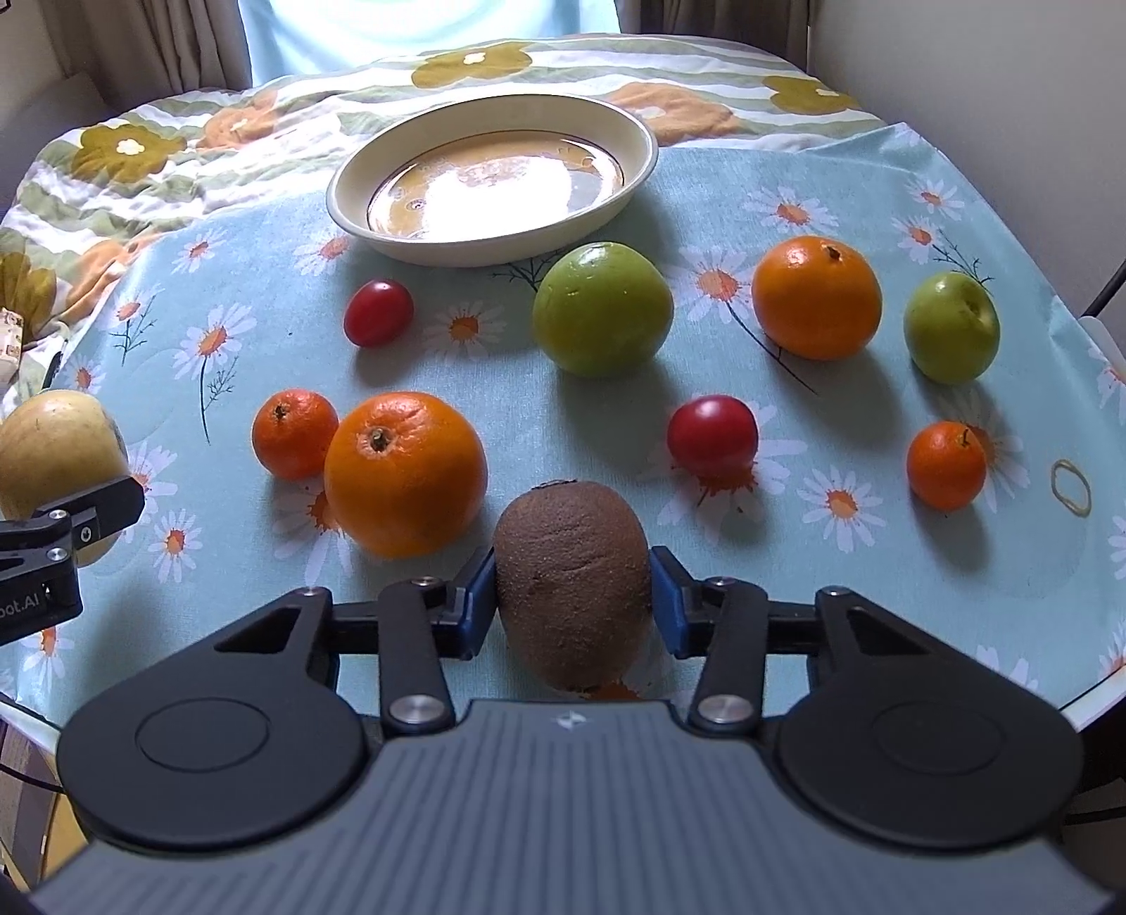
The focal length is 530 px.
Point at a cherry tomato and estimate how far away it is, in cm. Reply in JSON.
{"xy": [378, 322], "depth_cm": 22.5}
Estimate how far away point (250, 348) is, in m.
0.246
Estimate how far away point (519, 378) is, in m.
0.223
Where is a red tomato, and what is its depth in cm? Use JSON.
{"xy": [713, 435], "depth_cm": 17.7}
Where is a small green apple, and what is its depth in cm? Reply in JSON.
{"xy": [952, 336], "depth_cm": 18.1}
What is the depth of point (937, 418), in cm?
20.0
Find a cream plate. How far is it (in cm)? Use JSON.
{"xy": [493, 240], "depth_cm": 22.6}
